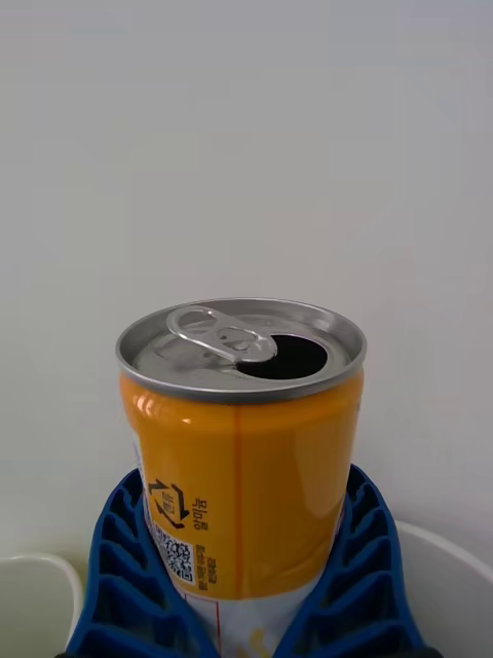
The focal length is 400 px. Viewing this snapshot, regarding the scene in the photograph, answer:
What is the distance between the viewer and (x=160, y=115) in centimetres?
20.8

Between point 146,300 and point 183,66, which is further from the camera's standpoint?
point 146,300

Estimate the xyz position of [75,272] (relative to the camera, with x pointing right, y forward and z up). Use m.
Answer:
(-0.099, 0.235, 0.033)

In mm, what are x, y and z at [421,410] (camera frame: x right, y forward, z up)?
(98, 224, -45)

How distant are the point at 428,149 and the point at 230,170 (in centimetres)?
9.8

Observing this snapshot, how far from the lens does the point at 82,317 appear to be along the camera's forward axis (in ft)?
0.791

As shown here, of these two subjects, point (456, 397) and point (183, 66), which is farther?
point (456, 397)

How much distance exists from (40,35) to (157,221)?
10.7 cm

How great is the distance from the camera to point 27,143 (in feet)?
0.728

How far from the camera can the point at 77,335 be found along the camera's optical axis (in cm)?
24.5

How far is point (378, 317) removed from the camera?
0.212 meters

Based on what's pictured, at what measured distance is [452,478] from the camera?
23.5 cm

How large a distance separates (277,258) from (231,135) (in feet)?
0.221

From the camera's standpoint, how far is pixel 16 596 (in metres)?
0.284

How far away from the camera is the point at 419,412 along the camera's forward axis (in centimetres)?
22.4

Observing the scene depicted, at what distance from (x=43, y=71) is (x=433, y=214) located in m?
0.213

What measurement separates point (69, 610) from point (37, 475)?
3.64 inches

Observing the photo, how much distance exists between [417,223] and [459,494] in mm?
161

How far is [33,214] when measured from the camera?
231 millimetres

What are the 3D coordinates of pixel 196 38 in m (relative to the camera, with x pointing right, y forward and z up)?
(-0.023, 0.192, 0.140)

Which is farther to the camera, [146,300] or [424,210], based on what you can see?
[146,300]
